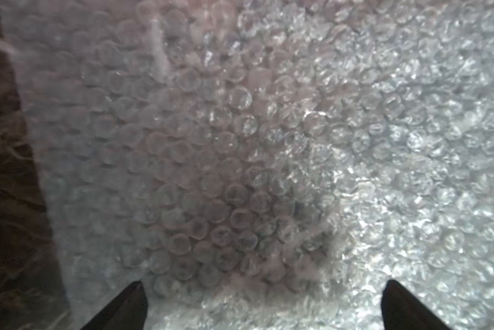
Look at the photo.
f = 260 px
Question: What is the projected distance from the fingertips to the bubble wrap sheet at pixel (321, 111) along the approach direction?
Answer: About 4.7 centimetres

Question: left or right of the jaws: the bubble wrap sheet
Answer: Right

Question: State the up/down offset of the bubble wrap sheet from the gripper's pointing line in the tool frame.
Answer: Up: 5.0 centimetres

